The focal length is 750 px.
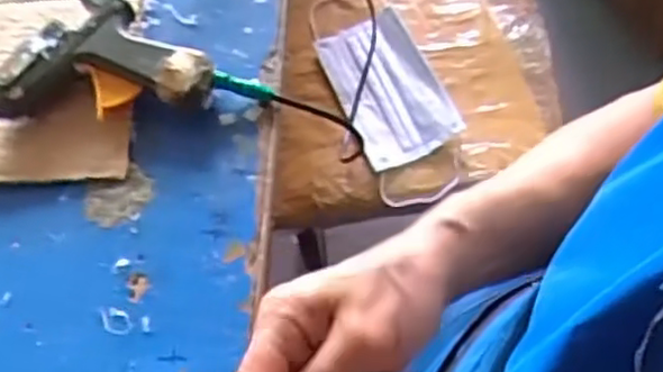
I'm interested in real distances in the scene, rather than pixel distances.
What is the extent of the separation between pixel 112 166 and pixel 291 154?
273mm

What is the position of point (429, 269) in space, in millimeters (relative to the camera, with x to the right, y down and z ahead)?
(43, 36, 328)

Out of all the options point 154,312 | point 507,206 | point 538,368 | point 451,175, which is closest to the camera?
point 538,368

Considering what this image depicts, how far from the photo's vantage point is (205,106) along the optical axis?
487 mm

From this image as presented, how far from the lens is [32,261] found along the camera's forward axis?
1.481 ft

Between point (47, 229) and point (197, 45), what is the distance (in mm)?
159

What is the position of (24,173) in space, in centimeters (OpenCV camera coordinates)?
(-19.0, -0.8, 47.4)

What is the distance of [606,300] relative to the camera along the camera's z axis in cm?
23.7

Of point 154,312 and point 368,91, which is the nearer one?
point 154,312

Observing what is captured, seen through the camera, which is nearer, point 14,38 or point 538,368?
point 538,368

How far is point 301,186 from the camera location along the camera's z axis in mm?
713

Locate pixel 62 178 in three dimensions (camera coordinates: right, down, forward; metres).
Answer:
(-0.166, -0.005, 0.470)

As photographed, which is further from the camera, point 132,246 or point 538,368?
point 132,246

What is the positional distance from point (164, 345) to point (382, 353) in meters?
0.163

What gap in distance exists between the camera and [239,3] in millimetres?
532

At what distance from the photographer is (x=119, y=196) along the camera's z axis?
46.5cm

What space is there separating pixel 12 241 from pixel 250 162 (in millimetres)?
148

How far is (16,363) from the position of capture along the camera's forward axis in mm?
425

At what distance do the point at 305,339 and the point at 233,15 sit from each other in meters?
0.291

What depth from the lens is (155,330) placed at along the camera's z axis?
425mm

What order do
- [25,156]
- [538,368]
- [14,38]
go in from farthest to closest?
[14,38] > [25,156] > [538,368]

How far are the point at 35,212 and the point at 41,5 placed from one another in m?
0.162

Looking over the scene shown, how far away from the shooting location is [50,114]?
48.7 cm
